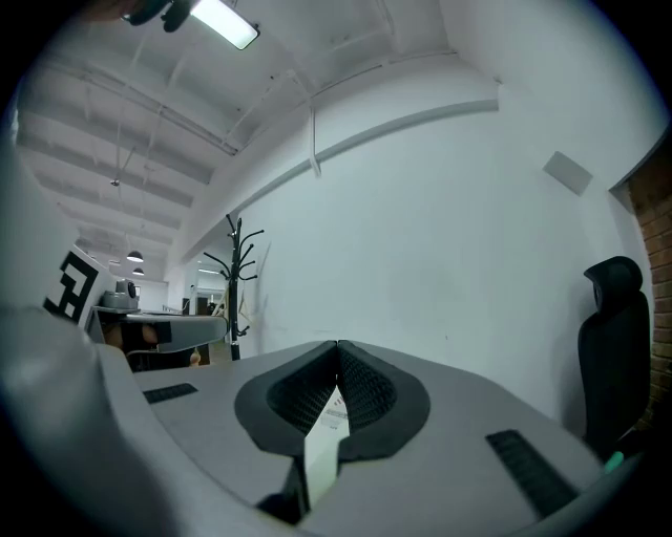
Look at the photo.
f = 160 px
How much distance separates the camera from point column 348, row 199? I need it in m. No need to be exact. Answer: 0.84 meters.
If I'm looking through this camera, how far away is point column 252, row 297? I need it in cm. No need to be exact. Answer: 111 centimeters.
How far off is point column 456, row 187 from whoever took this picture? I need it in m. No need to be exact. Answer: 0.57 meters.
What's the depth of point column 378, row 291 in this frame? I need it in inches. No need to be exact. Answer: 27 inches.
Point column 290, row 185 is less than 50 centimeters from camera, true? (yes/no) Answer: No.
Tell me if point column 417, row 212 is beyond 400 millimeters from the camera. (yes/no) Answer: Yes.
